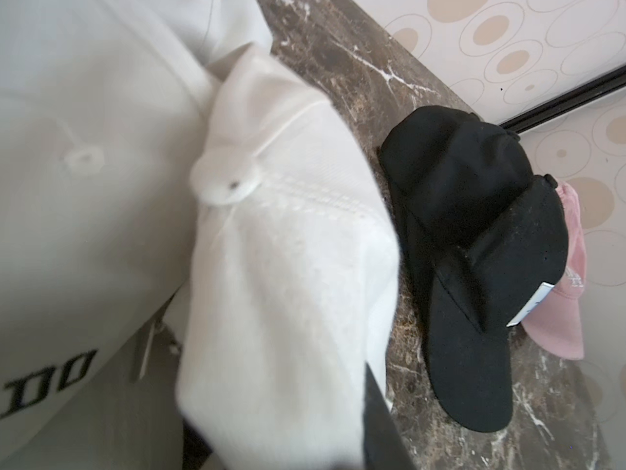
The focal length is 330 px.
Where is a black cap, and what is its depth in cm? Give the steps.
Pixel: (482, 229)
Opposite edges: (411, 279), (567, 244)
Span in the image = √((567 − 411)² + (279 − 244)²) = 160 px
Real span ≈ 13.5 cm
Depth = focal length × real span / span in the image = 330 × 13.5 / 160 = 27.8 cm
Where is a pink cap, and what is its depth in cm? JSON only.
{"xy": [553, 320], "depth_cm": 43.6}
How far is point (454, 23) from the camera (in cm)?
54.4
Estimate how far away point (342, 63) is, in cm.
35.5
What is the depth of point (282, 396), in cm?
6.1
